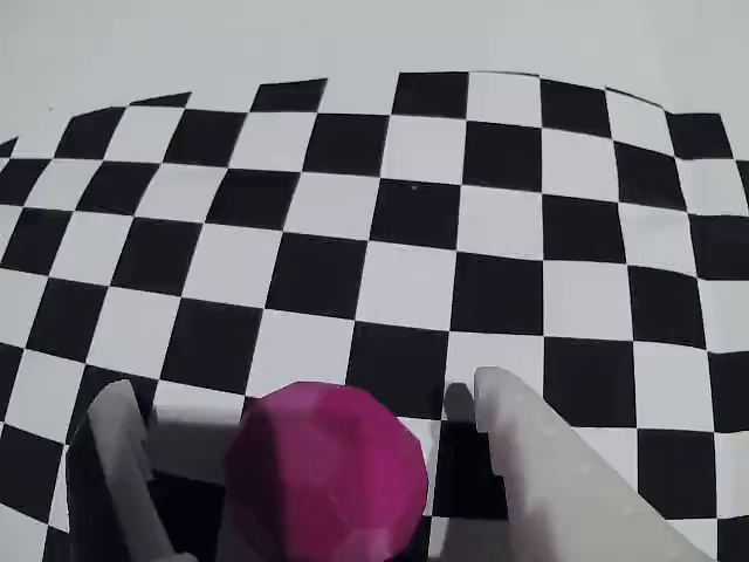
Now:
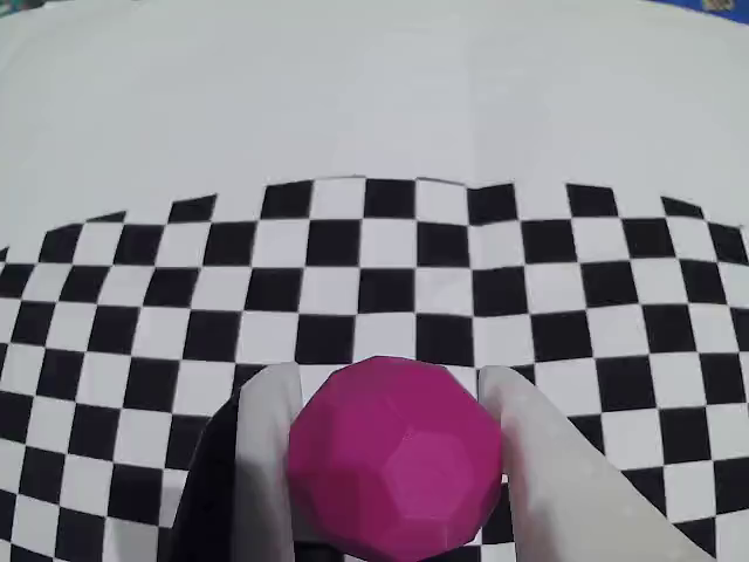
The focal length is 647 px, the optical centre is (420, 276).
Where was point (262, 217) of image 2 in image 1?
[396, 112]
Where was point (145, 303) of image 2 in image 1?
[209, 219]
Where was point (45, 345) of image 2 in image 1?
[48, 273]
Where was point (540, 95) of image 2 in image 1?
[723, 25]
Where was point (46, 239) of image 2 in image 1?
[70, 126]
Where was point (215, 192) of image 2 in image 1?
[327, 76]
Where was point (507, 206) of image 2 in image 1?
[715, 142]
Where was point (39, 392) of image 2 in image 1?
[31, 344]
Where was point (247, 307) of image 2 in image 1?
[373, 235]
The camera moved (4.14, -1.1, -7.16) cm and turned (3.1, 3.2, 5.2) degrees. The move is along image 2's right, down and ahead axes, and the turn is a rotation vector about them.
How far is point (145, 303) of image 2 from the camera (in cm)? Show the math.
Match in image 1: (209, 219)
Lens distortion: too large to triangulate
Depth by eye ≈ 21.8 cm
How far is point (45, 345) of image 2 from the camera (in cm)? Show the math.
Match in image 1: (48, 273)
Lens distortion: too large to triangulate
Depth by eye ≈ 20.4 cm
